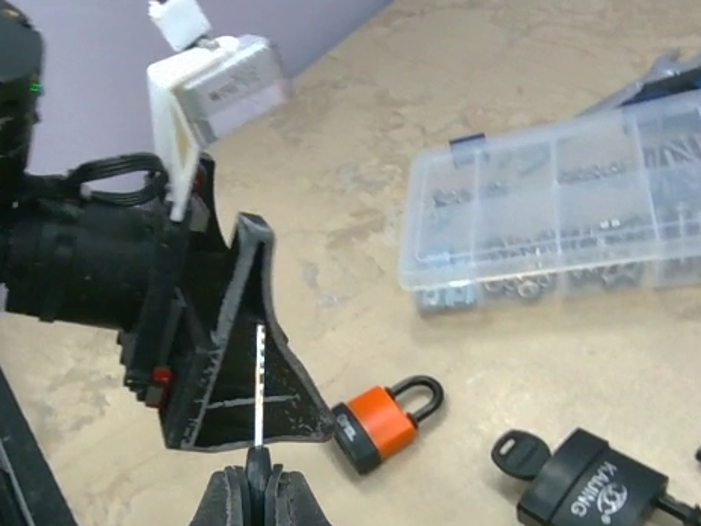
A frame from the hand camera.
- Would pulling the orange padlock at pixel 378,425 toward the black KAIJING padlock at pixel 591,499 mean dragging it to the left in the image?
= no
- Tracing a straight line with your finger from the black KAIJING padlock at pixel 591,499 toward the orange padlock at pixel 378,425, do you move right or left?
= left
